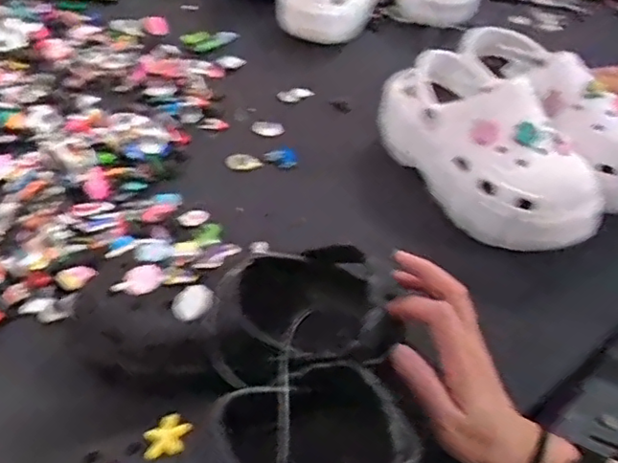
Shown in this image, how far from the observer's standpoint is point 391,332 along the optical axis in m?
0.420

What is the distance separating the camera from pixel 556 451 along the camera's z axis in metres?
0.437

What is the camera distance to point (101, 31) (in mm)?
799

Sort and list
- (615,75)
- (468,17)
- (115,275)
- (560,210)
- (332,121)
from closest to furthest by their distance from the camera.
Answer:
(115,275) → (560,210) → (615,75) → (332,121) → (468,17)

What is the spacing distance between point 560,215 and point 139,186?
1.323 ft

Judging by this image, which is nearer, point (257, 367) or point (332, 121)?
point (257, 367)

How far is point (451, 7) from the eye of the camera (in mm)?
871

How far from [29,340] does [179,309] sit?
0.167 meters

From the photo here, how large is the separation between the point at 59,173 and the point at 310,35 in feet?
1.337

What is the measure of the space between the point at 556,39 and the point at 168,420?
85.7 centimetres

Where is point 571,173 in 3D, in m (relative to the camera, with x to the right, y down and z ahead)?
(0.241, -0.053, 0.555)

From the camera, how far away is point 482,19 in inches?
34.91

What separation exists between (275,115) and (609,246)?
1.344 ft

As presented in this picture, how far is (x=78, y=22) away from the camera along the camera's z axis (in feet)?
2.740

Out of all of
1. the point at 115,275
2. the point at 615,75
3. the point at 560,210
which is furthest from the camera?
the point at 615,75

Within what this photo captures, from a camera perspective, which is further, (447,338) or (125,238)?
(125,238)

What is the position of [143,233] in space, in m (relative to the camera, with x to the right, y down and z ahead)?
(-0.155, 0.002, 0.565)

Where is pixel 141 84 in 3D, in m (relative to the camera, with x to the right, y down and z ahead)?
(-0.202, -0.177, 0.727)

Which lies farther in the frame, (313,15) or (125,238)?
(313,15)

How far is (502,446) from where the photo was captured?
16.23 inches

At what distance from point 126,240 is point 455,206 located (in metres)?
0.310

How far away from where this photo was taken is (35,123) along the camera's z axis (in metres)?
0.663

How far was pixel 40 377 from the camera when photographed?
485mm
